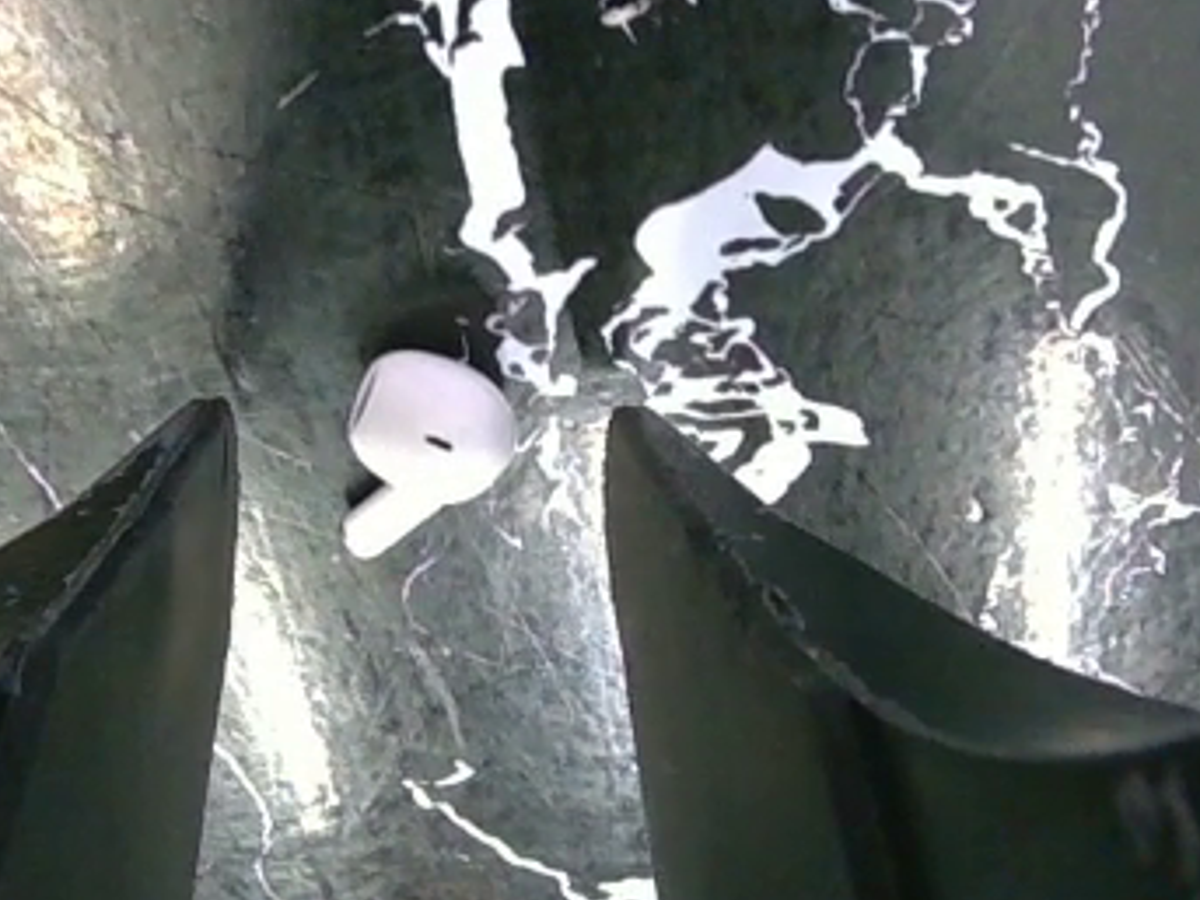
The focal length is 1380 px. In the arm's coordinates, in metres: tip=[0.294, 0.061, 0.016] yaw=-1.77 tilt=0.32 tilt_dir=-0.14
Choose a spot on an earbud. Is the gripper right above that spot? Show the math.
Earbud: at (432, 421)
Going straight down, the gripper lands at: (410, 431)
Error right in the picture ≈ 0.002 m
Error up in the picture ≈ 0.004 m
Picture right, in the arm's axes = (cos(yaw), sin(yaw)) = (cos(-1.77), sin(-1.77)) = (-0.198, -0.980)
Picture up, in the arm's axes = (-sin(yaw), cos(yaw)) = (0.980, -0.198)
Move = error right × picture right + error up × picture up = 0.002 × (-0.198, -0.980) + 0.004 × (0.980, -0.198) = (0.004, -0.003) m
Target = tip + move = (0.294, 0.061) + (0.004, -0.003) = (0.298, 0.058) m
Length of the move = √(0.004² + (-0.003)²) = 0.005 m
Lined up (within 0.02 m)? 0.005 < 0.02, so yes
